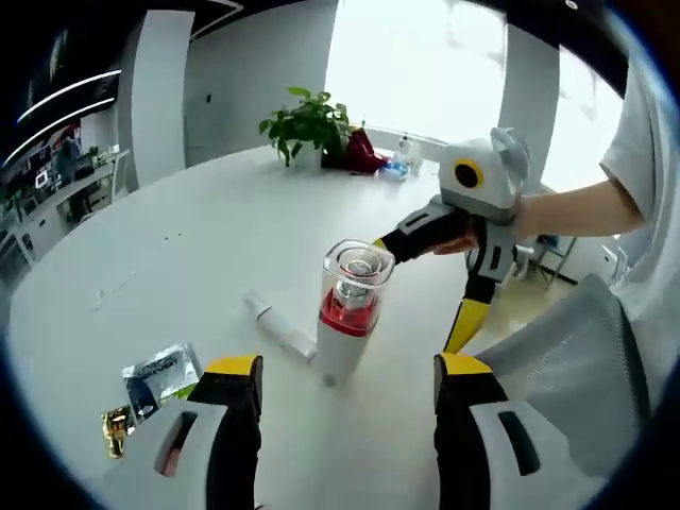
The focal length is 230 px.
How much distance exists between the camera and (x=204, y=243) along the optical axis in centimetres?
38.5

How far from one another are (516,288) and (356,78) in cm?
258.7

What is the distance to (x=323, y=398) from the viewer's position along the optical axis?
200mm

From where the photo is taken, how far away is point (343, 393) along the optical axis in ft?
0.684

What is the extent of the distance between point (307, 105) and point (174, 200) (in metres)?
0.585

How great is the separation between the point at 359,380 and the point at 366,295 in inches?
5.77

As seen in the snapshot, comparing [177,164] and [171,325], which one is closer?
[171,325]

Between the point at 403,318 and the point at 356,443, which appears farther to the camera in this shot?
the point at 403,318

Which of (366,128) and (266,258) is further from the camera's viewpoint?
(366,128)

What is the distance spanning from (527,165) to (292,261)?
356 millimetres

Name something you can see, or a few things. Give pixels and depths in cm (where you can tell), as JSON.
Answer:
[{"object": "foil sachet", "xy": [160, 374]}, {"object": "bottle", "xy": [350, 312], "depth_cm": 13.9}, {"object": "white tabletop", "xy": [191, 256], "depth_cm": 35.0}, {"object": "small white tube", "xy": [279, 325], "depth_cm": 24.2}, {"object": "potted plant", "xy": [310, 121], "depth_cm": 70.9}]

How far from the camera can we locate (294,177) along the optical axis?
0.758 metres

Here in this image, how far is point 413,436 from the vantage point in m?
0.169

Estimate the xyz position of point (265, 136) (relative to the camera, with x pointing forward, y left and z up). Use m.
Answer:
(2.322, 0.955, 1.426)

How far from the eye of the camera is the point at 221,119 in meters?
2.268

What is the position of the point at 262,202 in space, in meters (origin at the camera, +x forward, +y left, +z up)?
(0.560, 0.217, 0.140)

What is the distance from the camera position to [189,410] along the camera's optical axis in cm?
4.9

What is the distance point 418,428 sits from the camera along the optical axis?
176 mm
